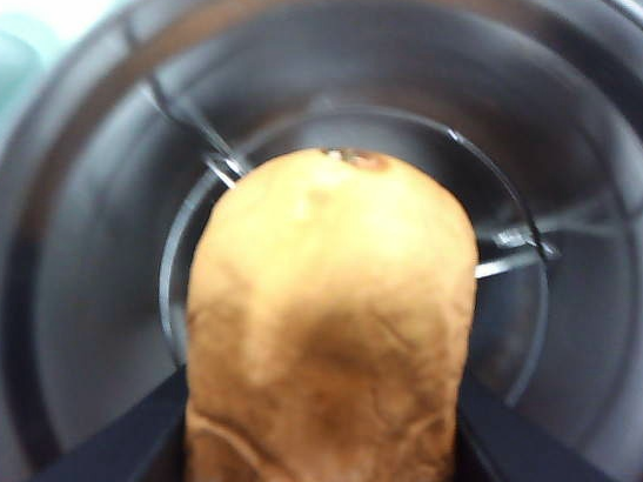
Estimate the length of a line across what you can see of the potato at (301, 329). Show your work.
True size ≈ 4.3 cm
Endpoints: (187, 329), (469, 331)
Size in pixels = √((469 − 187)² + (331 − 329)²) = 282 px
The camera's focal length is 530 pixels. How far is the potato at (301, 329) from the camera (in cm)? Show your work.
Distance = focal length × true size ÷ size in pixels = 530 × 4.3 ÷ 282 = 8.1 cm
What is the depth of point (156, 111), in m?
0.145
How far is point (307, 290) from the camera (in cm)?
7.4
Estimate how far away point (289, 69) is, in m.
0.154
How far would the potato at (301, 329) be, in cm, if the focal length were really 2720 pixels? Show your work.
Distance = focal length × true size ÷ size in pixels = 2720 × 4.3 ÷ 282 = 41.5 cm
